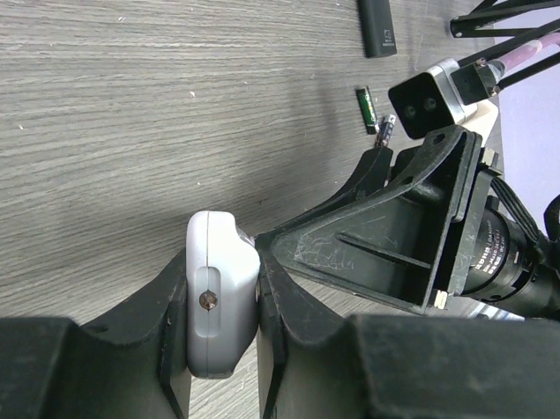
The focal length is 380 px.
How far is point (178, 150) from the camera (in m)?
0.22
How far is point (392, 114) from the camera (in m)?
0.36
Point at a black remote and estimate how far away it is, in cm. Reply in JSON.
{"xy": [379, 40], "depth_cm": 33.5}
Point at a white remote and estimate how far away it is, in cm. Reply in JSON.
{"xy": [223, 264], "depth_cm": 10.5}
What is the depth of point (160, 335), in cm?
7.3
